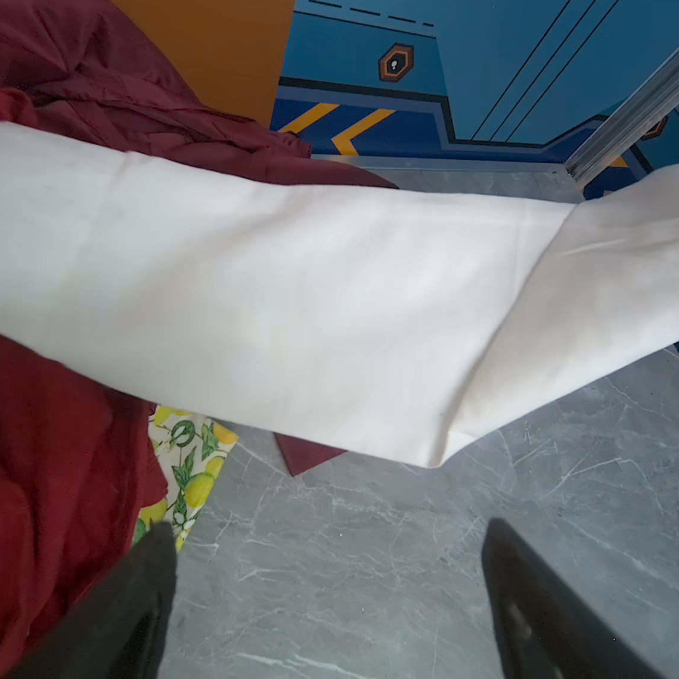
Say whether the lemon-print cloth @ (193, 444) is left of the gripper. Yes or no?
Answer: yes
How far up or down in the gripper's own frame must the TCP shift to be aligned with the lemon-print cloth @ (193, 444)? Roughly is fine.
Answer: down 14cm
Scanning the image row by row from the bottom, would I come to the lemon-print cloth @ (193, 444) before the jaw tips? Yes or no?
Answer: no
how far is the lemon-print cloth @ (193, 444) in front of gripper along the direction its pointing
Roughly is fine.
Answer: 18cm
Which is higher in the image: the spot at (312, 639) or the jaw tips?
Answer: the jaw tips
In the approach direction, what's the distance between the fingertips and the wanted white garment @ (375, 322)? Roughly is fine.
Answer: 11cm
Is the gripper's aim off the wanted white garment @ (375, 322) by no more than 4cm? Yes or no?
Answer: yes
